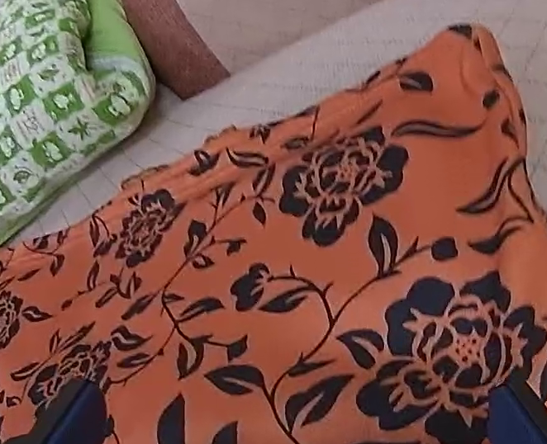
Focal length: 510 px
For the log: distance between the spot at pixel (x=255, y=356) and the spot at pixel (x=316, y=371)? Give it in millimetres. -> Close to 35 millimetres.
I'd like the distance from the camera to the spot at pixel (x=255, y=356). Give it in millimetres. -> Close to 229 millimetres.
Compare the depth of the spot at pixel (x=283, y=28) and the spot at pixel (x=403, y=338); which is closer to the camera? -> The nearer one is the spot at pixel (x=403, y=338).
The spot at pixel (x=316, y=371) — depth? Give it in millimetres. -> I'd estimate 206 millimetres.
